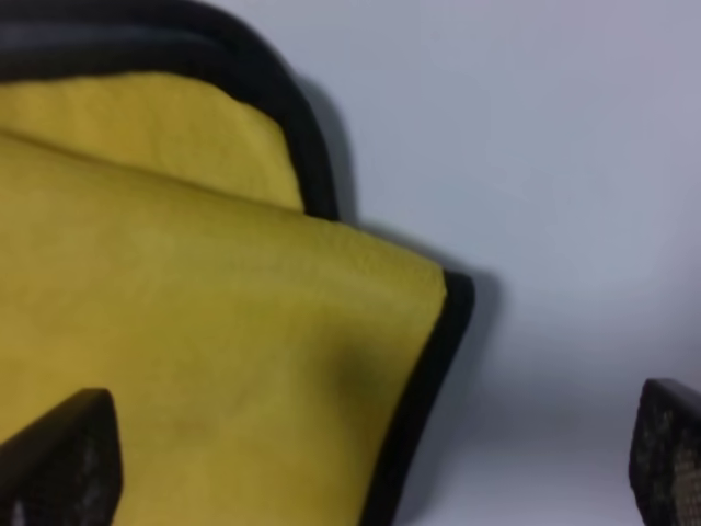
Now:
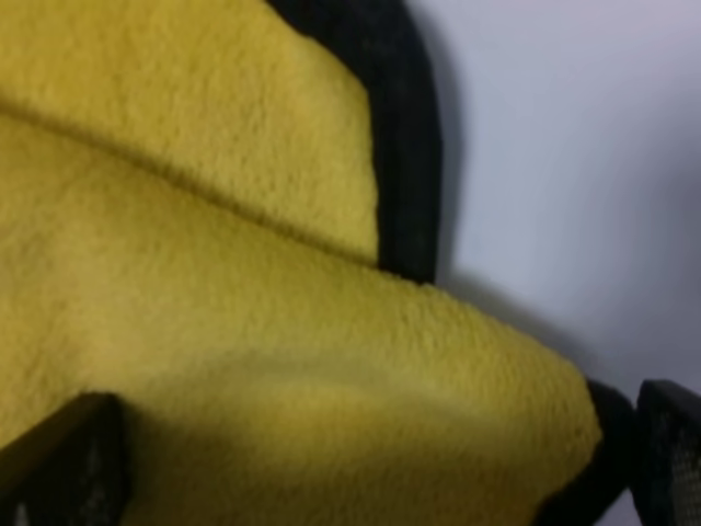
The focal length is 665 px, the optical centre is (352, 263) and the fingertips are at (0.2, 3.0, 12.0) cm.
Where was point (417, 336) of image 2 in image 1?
[330, 244]
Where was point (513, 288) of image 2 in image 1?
[406, 228]
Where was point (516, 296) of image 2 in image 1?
[410, 232]
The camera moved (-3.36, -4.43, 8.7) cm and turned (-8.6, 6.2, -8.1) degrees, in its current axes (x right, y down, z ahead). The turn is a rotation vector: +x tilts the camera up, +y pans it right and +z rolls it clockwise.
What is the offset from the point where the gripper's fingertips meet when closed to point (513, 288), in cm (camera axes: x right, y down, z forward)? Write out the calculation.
Same point in image 1: (406, 228)
Lens distortion: small
Corrected for the turn = (406, 228) rotated by (8.6, -6.2, 8.1) degrees = (346, 130)
Shift in x = 346 - 513 = -167 px
Pixels from centre = 346 - 352 = -6 px
Depth = (focal length * move right - pixels from centre * move ahead) / shift = (665 * (-3.36) - (-6) * 8.7) / (-167) = (-2234.4 - (-52.2)) / (-167) = -2182.2 / (-167) = 13.1 cm
Right of the camera = (x - centre x) * depth / focal length = (513 - 352) * 13.1 / 665 = 3.2 cm
Down from the camera = (y - centre y) * depth / focal length = (288 - 263) * 13.1 / 665 = 0.5 cm
From the fingertips = (right, down, depth) - fingertips = (3.2, 0.5, 13.1) - (0.2, 3.0, 12.0) = (3.0, -2.5, 1.1) cm
Between the fingers? no
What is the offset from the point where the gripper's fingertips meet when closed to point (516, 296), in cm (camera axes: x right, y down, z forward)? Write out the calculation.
Same point in image 1: (410, 232)
Lens distortion: small
Corrected for the turn = (410, 232) rotated by (8.6, -6.2, 8.1) degrees = (349, 135)
Shift in x = 349 - 516 = -167 px
Pixels from centre = 349 - 352 = -3 px
Depth = (focal length * move right - pixels from centre * move ahead) / shift = (665 * (-3.36) - (-3) * 8.7) / (-167) = (-2234.4 - (-26.1)) / (-167) = -2208.3 / (-167) = 13.2 cm
Right of the camera = (x - centre x) * depth / focal length = (516 - 352) * 13.2 / 665 = 3.3 cm
Down from the camera = (y - centre y) * depth / focal length = (296 - 263) * 13.2 / 665 = 0.7 cm
From the fingertips = (right, down, depth) - fingertips = (3.3, 0.7, 13.2) - (0.2, 3.0, 12.0) = (3.1, -2.3, 1.2) cm
Between the fingers? no
